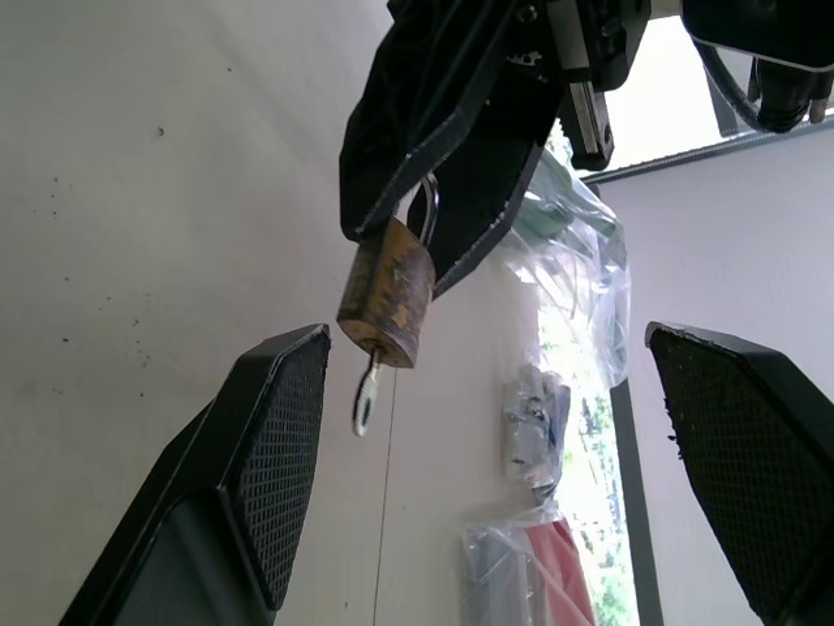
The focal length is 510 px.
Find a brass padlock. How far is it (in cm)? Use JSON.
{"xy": [386, 299], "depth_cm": 10.0}
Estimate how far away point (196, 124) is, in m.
0.21
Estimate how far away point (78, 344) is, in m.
0.15
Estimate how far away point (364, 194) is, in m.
0.10
